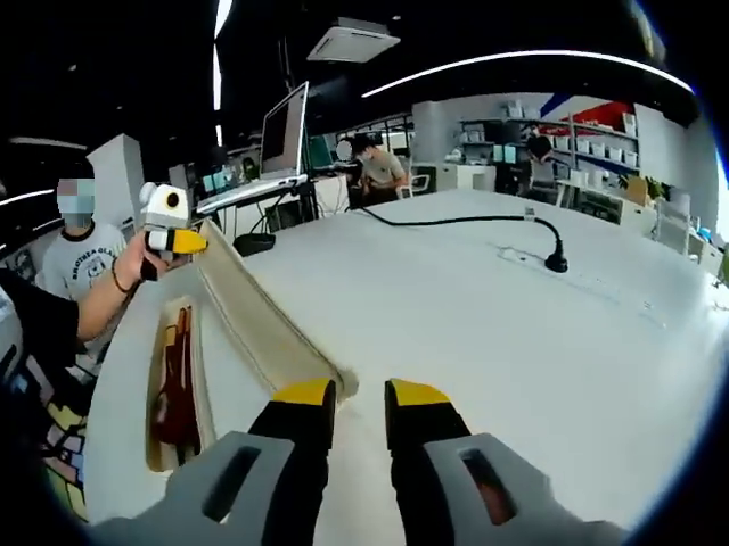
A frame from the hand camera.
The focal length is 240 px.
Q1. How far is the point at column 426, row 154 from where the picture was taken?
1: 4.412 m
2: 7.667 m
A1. 1: 4.412 m

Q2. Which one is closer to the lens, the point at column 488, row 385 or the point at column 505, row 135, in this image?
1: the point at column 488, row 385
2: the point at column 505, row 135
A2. 1: the point at column 488, row 385

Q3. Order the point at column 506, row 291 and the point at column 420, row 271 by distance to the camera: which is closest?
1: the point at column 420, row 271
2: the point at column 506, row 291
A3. 2: the point at column 506, row 291

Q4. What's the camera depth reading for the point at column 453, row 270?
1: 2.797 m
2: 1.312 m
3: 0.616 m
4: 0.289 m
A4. 4: 0.289 m

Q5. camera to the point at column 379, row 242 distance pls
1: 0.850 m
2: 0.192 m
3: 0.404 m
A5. 3: 0.404 m

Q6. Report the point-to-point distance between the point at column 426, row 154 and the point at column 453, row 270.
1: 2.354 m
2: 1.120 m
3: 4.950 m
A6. 3: 4.950 m

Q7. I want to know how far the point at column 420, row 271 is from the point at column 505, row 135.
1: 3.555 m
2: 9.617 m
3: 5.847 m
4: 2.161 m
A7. 1: 3.555 m

